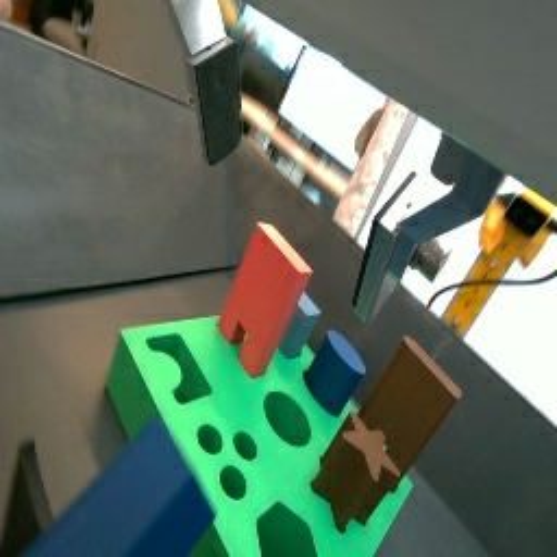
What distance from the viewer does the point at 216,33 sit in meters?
0.136

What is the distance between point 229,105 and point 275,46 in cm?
155.0

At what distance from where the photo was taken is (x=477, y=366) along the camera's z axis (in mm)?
457

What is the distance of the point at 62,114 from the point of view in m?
0.376

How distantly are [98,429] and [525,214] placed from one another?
1.736ft

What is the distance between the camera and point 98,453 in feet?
0.880

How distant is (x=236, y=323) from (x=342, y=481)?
0.502 ft

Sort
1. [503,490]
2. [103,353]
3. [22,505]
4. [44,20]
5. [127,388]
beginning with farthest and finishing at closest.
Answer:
[44,20] > [503,490] > [103,353] > [127,388] > [22,505]

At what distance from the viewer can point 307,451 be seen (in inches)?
12.34

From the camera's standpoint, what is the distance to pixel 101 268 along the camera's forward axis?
390 millimetres

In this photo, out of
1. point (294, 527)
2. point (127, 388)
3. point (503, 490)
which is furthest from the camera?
point (503, 490)

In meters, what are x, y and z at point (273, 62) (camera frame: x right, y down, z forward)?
(0.003, -0.718, 1.494)

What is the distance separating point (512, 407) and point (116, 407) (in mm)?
472

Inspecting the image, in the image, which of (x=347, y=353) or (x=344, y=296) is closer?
(x=347, y=353)

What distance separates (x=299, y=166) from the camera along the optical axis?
3.763ft

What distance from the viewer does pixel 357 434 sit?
27.9 centimetres

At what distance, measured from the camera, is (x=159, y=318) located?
1.357 ft

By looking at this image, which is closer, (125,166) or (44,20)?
(125,166)

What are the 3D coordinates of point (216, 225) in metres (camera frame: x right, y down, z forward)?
(-0.094, -0.067, 0.574)

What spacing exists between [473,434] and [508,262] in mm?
187

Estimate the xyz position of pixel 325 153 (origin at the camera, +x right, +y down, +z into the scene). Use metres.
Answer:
(0.169, -0.299, 1.081)

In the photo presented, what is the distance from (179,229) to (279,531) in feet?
1.122

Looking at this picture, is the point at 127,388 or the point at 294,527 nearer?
the point at 294,527
